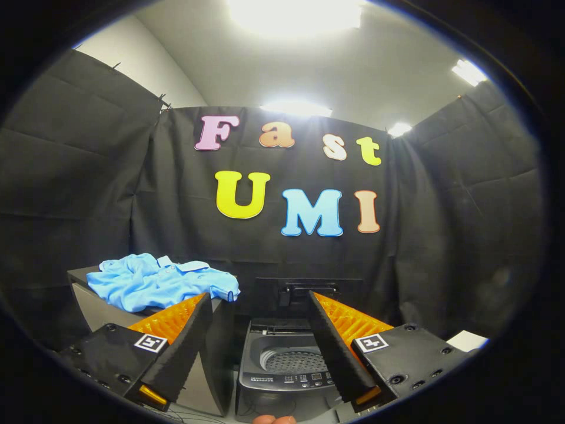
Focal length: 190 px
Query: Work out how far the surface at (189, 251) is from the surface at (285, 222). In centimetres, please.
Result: It's about 57.4 centimetres.
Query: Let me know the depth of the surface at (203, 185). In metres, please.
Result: 1.043 metres.
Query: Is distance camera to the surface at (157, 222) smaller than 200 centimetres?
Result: Yes
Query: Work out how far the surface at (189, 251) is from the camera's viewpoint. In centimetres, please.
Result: The camera is 95.6 centimetres from the surface at (189, 251).
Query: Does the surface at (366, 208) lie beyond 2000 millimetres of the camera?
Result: No
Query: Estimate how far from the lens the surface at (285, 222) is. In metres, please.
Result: Looks like 1.074 metres.
